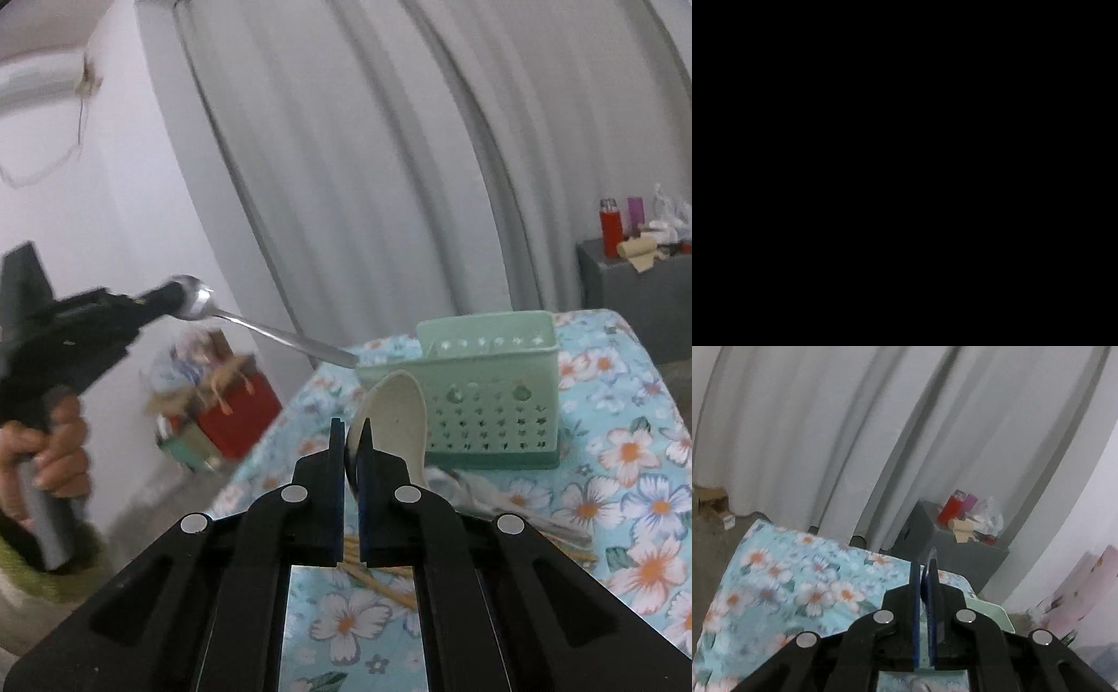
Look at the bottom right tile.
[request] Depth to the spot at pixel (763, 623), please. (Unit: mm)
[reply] About 287 mm.
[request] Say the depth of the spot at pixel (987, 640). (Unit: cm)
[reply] About 6.4 cm.
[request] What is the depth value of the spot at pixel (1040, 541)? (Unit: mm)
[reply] About 1364 mm.
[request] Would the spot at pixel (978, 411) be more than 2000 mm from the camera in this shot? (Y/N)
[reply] N.
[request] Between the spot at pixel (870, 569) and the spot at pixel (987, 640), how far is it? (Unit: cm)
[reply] About 45.6 cm.
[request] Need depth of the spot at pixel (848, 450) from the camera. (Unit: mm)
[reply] About 1125 mm.
